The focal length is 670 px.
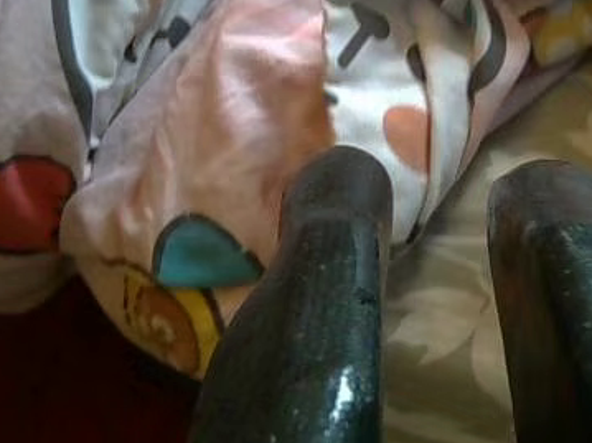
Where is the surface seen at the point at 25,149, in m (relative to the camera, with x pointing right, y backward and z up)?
(-0.129, -0.337, 0.036)

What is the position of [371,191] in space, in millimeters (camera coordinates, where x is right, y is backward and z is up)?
(11, -95, 4)

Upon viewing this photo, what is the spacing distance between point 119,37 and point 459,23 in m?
0.174

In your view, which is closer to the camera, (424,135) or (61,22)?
(424,135)

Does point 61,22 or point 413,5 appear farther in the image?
point 61,22

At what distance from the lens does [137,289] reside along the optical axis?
33.7 cm

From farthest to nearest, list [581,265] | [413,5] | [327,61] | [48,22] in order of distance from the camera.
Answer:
[48,22], [413,5], [327,61], [581,265]

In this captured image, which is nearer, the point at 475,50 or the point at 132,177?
the point at 475,50

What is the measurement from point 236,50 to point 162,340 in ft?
0.465

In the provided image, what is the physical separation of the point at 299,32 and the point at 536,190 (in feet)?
0.829

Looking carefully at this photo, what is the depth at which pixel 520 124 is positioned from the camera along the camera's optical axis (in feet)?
1.009

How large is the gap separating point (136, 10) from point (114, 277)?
0.454ft

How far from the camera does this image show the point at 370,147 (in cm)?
26.2

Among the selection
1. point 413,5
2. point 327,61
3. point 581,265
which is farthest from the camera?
point 413,5

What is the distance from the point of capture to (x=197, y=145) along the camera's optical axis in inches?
12.18

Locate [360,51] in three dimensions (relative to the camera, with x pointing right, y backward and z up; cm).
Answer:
(2.6, -26.9, 7.1)

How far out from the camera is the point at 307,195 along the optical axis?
0.310 ft

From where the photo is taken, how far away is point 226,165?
0.302 metres

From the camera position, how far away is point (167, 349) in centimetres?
33.3

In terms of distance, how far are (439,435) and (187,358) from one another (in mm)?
155

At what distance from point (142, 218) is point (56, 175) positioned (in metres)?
0.064

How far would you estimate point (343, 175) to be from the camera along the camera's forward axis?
0.319 ft

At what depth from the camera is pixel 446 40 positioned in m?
0.287
